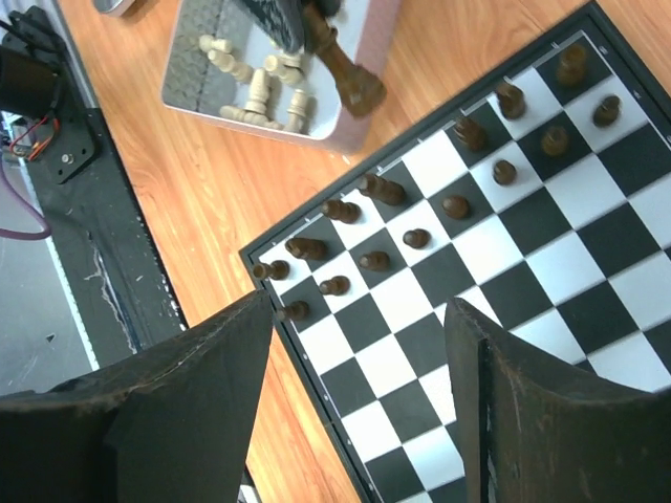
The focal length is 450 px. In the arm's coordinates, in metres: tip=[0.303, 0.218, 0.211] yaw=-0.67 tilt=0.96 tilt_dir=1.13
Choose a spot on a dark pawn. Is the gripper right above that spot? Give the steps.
Dark pawn: at (503, 170)
Where the gripper would land: (447, 285)
Error right in the image ~ 0.041 m
Error up in the image ~ 0.074 m
Image right, in the arm's axes = (cos(yaw), sin(yaw)) = (cos(-0.67), sin(-0.67)) = (0.784, -0.621)
Image up, in the arm's axes = (-sin(yaw), cos(yaw)) = (0.621, 0.784)
Move = error right * image right + error up * image up = 0.041 * (0.784, -0.621) + 0.074 * (0.621, 0.784) = (0.078, 0.033) m
New position = tip + move = (0.303, 0.218) + (0.078, 0.033) = (0.381, 0.251) m
Distance to move = sqrt(0.078**2 + 0.033**2) = 0.085 m
Lined up (within 0.02 m)? 0.085 >= 0.02, so no
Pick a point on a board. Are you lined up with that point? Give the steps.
Board: at (618, 256)
Where the gripper would land: (447, 285)
Error right in the image ~ 0.108 m
Error up in the image ~ 0.019 m
Image right, in the arm's axes = (cos(yaw), sin(yaw)) = (cos(-0.67), sin(-0.67)) = (0.784, -0.621)
Image up, in the arm's axes = (-sin(yaw), cos(yaw)) = (0.621, 0.784)
Move = error right * image right + error up * image up = 0.108 * (0.784, -0.621) + 0.019 * (0.621, 0.784) = (0.096, -0.052) m
New position = tip + move = (0.303, 0.218) + (0.096, -0.052) = (0.399, 0.166) m
Distance to move = sqrt(0.096**2 + (-0.052)**2) = 0.109 m
Lined up (within 0.02 m)? 0.109 >= 0.02, so no
